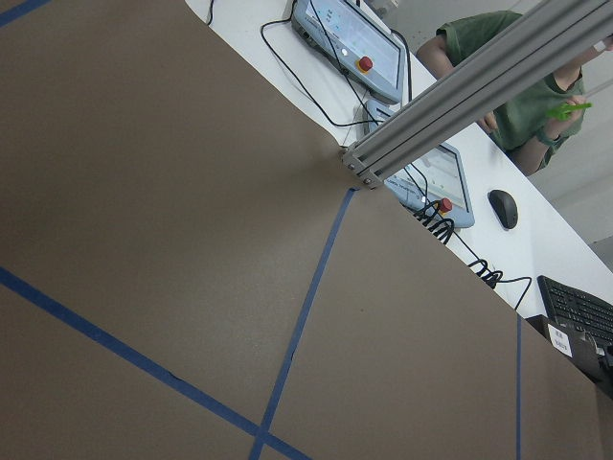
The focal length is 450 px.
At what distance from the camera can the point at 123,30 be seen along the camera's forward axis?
18.98 inches

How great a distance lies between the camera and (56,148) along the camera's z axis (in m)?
0.39

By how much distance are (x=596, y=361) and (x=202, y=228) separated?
38.10 inches

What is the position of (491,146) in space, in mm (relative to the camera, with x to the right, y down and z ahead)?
(536, -251, 1292)

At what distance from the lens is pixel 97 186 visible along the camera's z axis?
395 millimetres

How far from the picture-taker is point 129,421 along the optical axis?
0.34 m

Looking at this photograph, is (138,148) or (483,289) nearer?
(138,148)

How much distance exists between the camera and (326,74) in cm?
89.8

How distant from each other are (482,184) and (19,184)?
1.05m

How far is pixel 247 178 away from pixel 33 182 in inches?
8.45

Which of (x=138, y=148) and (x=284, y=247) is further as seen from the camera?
(x=284, y=247)

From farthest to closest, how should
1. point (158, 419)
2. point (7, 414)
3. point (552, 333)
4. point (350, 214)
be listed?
point (552, 333)
point (350, 214)
point (158, 419)
point (7, 414)

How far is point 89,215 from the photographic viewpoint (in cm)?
38.0

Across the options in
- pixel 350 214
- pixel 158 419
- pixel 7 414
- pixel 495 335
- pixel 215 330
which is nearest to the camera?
pixel 7 414

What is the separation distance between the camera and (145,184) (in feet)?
1.39

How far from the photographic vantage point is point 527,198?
129.8cm

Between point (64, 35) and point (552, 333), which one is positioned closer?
point (64, 35)

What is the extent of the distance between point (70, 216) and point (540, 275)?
3.622 ft

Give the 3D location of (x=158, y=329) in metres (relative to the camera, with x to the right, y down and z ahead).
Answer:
(-0.126, 0.082, 0.377)

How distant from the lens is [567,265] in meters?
1.29

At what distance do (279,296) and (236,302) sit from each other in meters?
0.05

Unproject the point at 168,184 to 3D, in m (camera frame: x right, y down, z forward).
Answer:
(-0.137, -0.048, 0.440)

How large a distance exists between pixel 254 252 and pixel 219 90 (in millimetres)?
209
